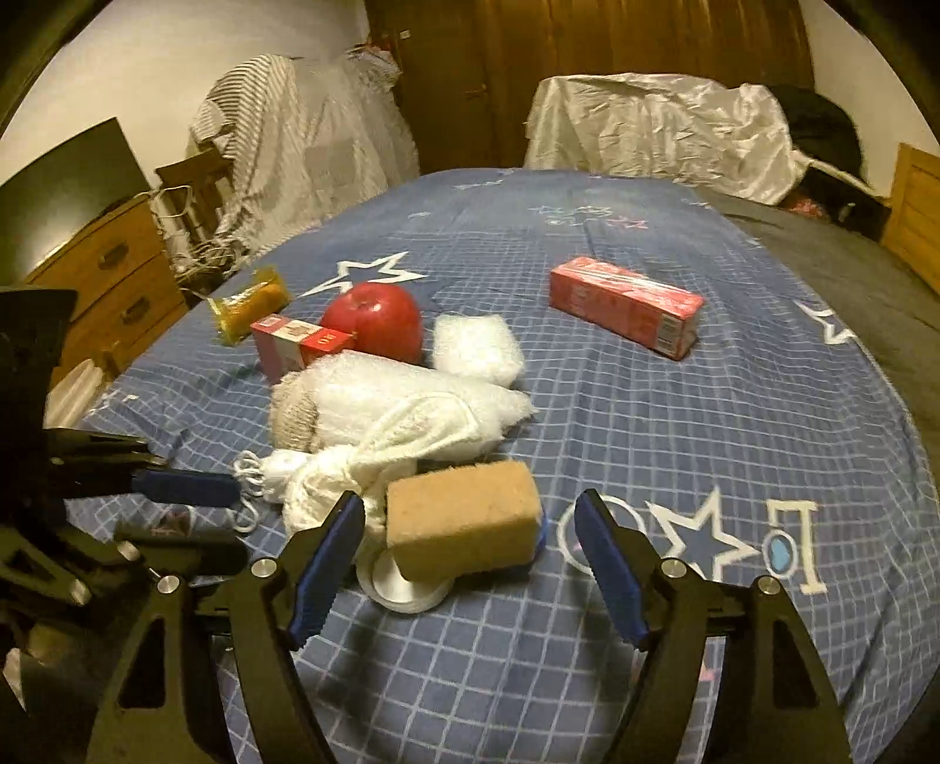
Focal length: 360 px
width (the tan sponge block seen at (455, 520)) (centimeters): 4.9
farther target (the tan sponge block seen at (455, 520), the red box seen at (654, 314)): red box
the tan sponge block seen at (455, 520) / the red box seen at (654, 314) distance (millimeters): 199
